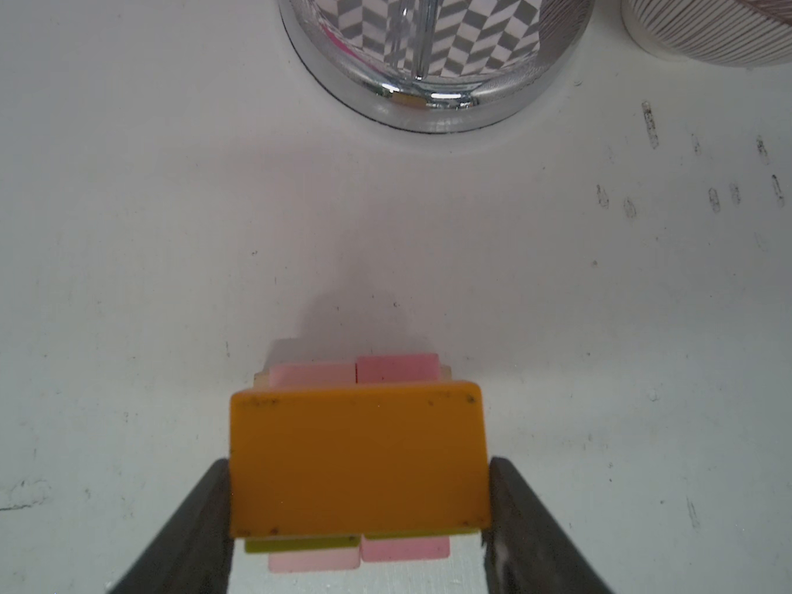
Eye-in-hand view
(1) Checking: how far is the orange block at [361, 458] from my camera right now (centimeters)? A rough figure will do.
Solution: 9 centimeters
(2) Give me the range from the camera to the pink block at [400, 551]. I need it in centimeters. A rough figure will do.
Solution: 13 centimeters
